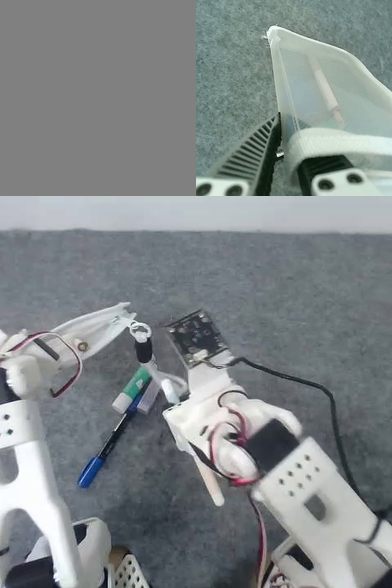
| the spot at pixel 281,29 depth value | 26.1 cm |
| the spot at pixel 255,164 depth | 8.6 cm |
| less depth (the spot at pixel 341,156 vs the spot at pixel 281,48) | The spot at pixel 341,156 |
| 3D dist the spot at pixel 274,35 to the spot at pixel 221,91 | 10.3 cm |
| the spot at pixel 274,35 camera range | 25.6 cm |
| distance camera to the spot at pixel 196,149 | 22.6 cm |
